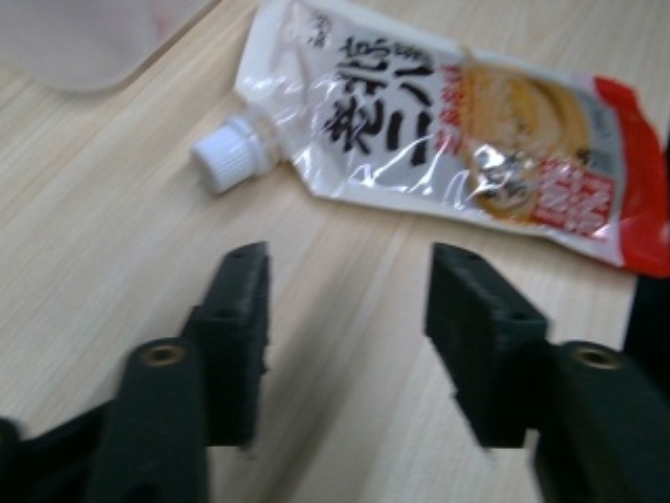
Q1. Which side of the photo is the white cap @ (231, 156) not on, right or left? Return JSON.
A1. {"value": "right"}

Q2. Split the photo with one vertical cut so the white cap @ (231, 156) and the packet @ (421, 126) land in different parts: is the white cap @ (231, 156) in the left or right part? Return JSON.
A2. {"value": "left"}

